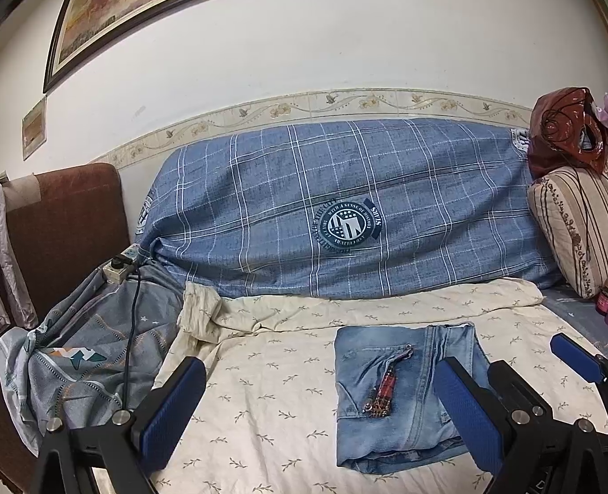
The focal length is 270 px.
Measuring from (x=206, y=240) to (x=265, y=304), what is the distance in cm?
22.1

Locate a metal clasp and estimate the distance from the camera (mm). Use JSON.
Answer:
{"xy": [384, 391], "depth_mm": 260}

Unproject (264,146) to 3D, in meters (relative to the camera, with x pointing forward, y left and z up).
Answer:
(0.666, 0.102, 0.259)

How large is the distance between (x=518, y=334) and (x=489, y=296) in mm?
133

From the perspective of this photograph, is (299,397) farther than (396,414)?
Yes

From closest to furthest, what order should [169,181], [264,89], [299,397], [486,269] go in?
[299,397], [486,269], [169,181], [264,89]

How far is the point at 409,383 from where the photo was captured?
270 mm

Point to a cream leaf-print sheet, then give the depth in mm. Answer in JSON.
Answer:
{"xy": [253, 420], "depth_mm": 317}

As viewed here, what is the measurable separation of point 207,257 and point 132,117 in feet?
2.65

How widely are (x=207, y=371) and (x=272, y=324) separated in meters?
0.17

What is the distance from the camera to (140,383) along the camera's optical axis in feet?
1.17

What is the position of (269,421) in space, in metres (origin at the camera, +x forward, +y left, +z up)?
(0.314, 0.051, -0.233)

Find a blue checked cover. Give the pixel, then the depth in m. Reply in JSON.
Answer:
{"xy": [342, 206], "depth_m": 0.638}

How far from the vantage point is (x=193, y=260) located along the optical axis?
61.7cm

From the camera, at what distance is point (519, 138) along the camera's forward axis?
1.954ft

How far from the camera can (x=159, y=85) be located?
847 millimetres

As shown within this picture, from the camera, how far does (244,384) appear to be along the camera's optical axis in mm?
391

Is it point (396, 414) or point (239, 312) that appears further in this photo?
point (239, 312)

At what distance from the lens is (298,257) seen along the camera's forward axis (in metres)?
0.60

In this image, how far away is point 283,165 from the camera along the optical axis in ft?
2.14
